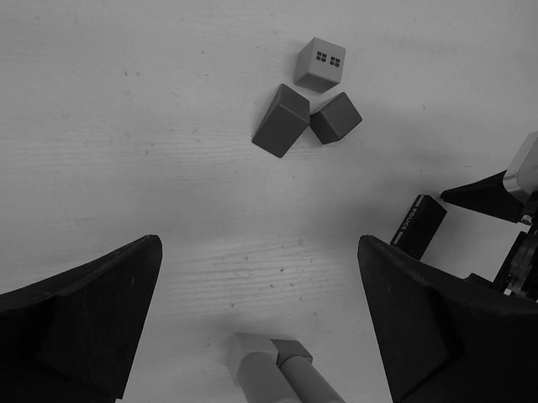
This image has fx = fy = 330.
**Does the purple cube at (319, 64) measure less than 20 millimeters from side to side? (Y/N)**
N

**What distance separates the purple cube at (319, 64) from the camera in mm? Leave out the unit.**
255

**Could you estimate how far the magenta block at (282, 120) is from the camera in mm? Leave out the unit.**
253

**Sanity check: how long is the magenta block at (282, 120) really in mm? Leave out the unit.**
54

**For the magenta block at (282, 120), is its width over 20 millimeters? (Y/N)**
Y

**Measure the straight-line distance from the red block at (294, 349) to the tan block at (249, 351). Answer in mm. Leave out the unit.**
41

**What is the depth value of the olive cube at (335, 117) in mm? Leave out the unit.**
262

